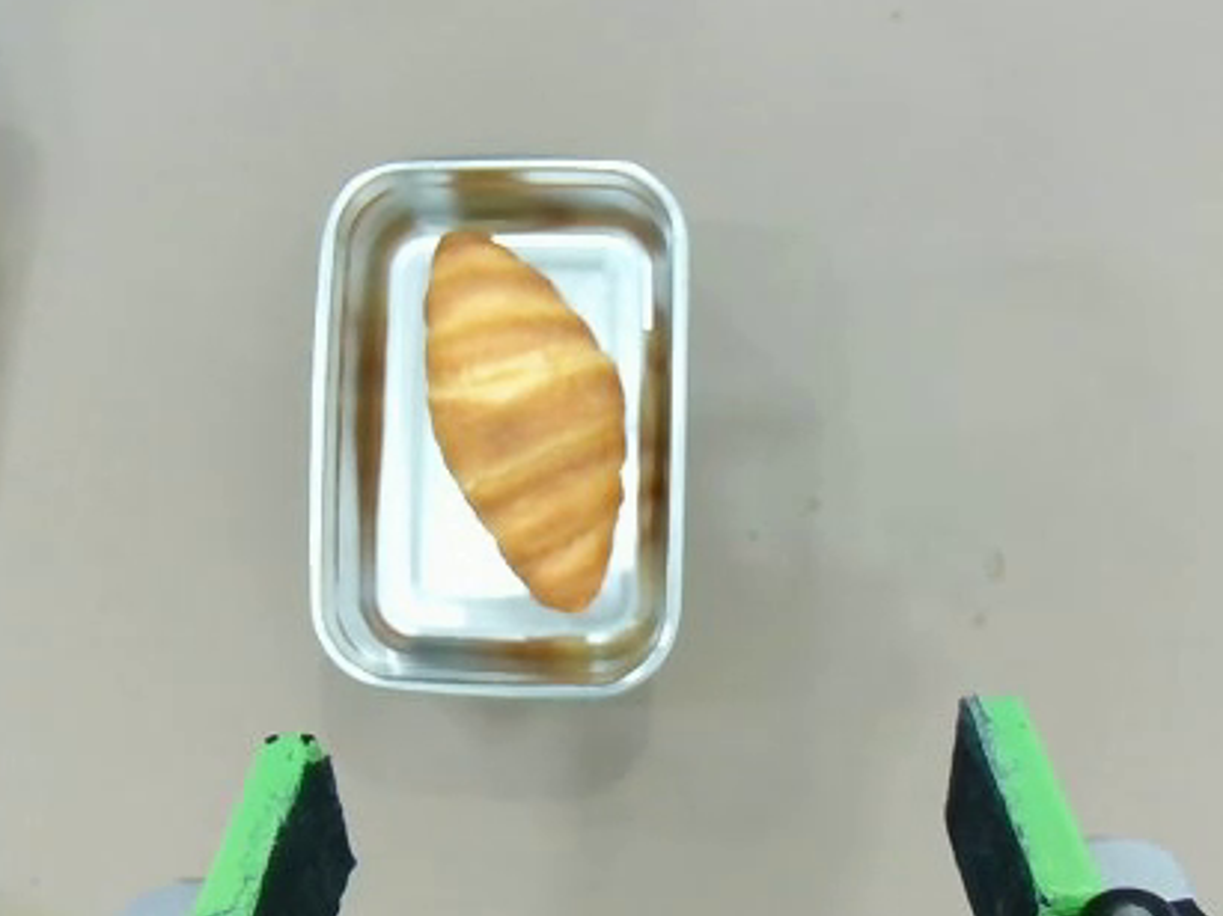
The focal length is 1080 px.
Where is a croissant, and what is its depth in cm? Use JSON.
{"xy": [522, 382], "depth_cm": 36.6}
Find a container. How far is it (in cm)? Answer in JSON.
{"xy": [424, 605], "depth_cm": 41.6}
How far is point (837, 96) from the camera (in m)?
0.42
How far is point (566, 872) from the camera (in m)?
0.42
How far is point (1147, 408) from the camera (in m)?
0.41
